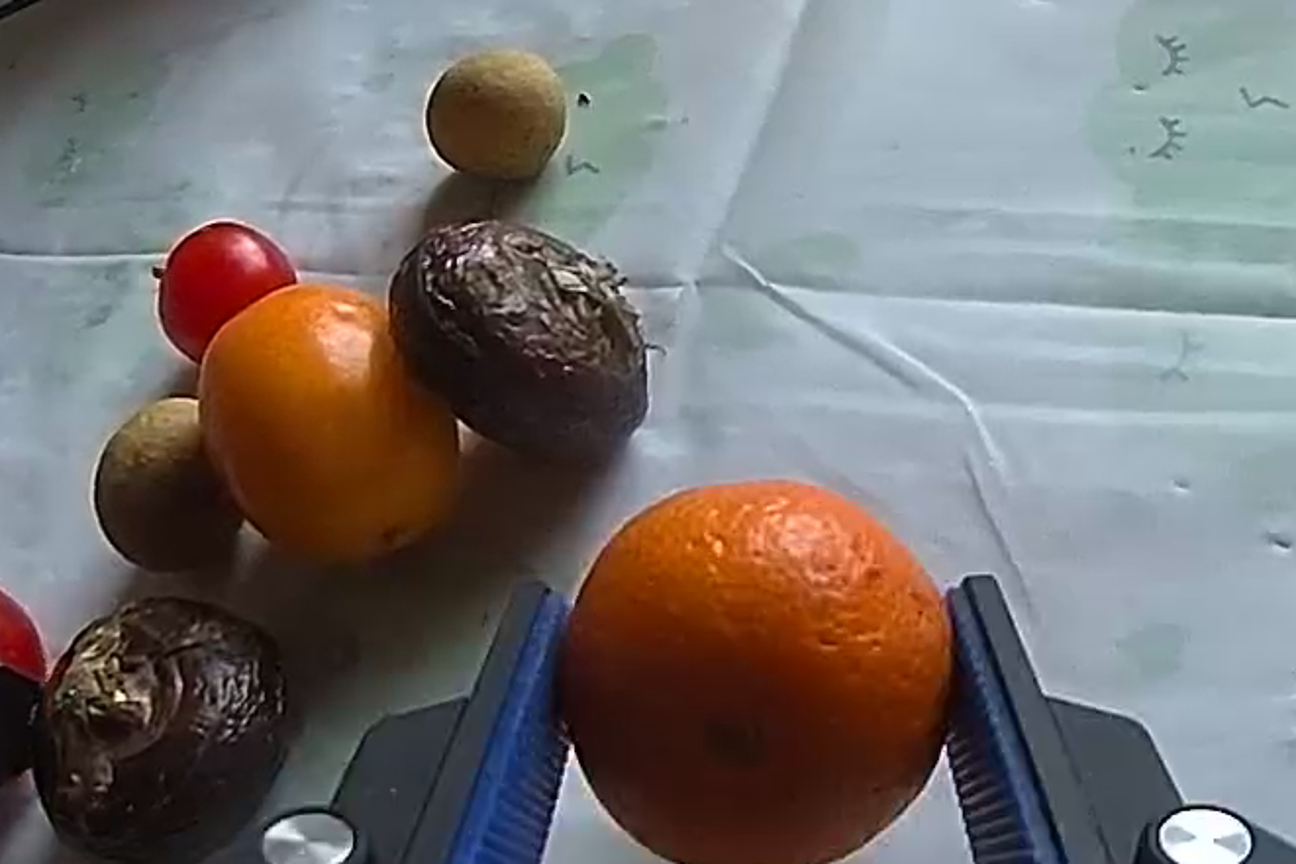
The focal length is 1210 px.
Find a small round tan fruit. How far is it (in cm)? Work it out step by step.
Pixel: (498, 112)
Opposite edges: (491, 179), (501, 49)
Span in the image = sqrt((501 - 491)^2 + (179 - 49)^2) = 130 px
Physical span: about 2.4 cm
Depth = focal length * physical span / span in the image = 1210 * 2.4 / 130 = 22.3 cm
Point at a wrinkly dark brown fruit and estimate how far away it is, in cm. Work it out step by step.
Pixel: (522, 334)
Opposite edges: (395, 274), (646, 400)
Span in the image = sqrt((646 - 395)^2 + (400 - 274)^2) = 281 px
Physical span: about 3.9 cm
Depth = focal length * physical span / span in the image = 1210 * 3.9 / 281 = 16.8 cm
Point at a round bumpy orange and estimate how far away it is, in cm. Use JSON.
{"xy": [761, 643], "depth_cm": 10.1}
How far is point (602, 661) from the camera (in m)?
0.105
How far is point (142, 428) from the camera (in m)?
0.171
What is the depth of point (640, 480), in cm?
17.1
